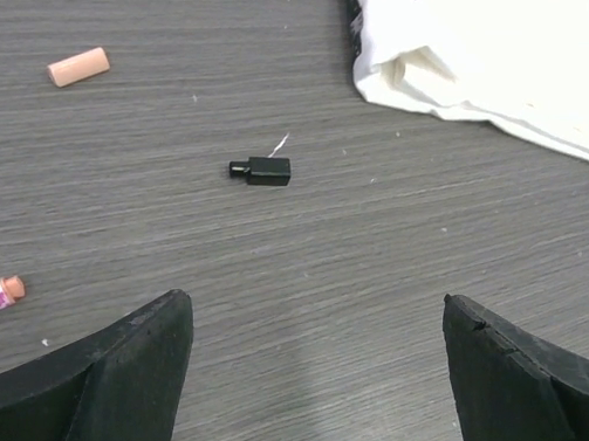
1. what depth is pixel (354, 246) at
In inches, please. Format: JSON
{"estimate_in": 11.4}
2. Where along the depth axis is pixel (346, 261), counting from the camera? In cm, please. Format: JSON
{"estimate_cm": 28.4}
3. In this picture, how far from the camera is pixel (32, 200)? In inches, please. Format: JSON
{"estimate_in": 10.1}
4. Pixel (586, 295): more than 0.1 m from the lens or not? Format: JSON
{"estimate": true}
